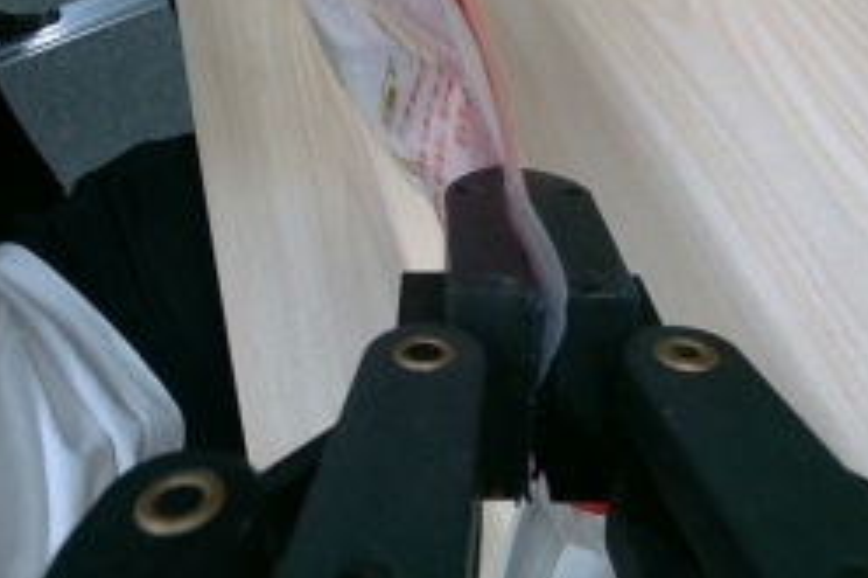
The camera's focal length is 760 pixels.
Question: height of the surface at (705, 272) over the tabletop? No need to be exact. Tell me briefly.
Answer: Its height is 0 mm.

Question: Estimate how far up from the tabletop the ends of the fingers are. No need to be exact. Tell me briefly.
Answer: I'd estimate 183 mm.

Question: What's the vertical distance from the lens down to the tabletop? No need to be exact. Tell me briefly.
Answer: It's 283 mm up.

